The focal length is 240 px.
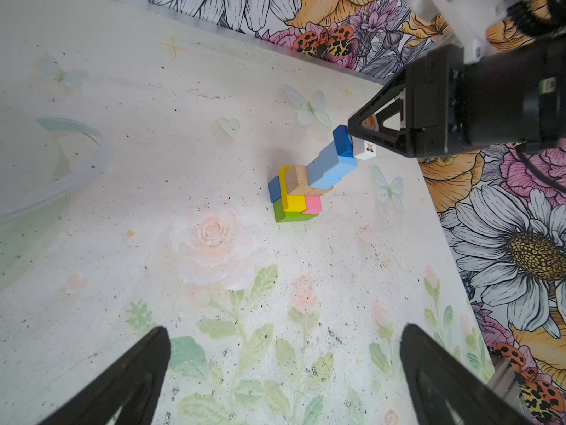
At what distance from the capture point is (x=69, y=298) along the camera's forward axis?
0.225m

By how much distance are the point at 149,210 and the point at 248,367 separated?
0.670ft

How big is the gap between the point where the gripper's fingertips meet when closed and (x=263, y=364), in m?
0.233

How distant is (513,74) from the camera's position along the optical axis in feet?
0.452

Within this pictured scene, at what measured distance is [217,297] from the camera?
11.33 inches

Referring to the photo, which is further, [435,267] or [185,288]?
[435,267]

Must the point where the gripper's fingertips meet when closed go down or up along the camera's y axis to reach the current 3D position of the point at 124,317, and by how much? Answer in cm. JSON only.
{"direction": "down", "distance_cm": 4.8}

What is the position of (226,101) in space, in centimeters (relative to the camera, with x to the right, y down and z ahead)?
(-9.0, -16.5, 37.3)

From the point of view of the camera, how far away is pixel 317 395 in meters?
0.316

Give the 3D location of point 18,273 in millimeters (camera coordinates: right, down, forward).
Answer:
(-230, 50, 213)

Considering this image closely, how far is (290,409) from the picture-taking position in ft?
0.966

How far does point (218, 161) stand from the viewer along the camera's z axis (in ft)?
1.107

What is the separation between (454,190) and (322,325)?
536mm

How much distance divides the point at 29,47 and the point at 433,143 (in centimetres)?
41.6

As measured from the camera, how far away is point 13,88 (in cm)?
24.6

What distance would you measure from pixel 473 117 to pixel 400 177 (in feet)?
1.409

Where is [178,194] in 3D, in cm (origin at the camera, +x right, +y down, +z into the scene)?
(-13.0, -2.2, 29.8)

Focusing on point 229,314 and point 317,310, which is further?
point 317,310

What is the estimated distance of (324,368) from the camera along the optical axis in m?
0.331

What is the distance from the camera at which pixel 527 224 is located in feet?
1.711

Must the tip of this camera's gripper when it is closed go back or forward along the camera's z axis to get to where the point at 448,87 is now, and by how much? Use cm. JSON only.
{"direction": "forward", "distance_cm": 5.4}

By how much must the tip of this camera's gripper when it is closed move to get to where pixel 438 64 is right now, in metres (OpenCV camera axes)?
(0.101, -0.138, 0.056)

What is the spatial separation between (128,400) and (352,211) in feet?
1.368

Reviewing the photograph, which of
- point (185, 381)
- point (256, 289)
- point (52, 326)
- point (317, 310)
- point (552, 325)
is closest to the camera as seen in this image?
point (52, 326)

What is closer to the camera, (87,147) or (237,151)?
(87,147)

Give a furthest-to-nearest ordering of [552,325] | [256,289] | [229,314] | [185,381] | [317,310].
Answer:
[552,325] → [317,310] → [256,289] → [229,314] → [185,381]

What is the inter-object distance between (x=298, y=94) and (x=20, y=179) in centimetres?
41.1
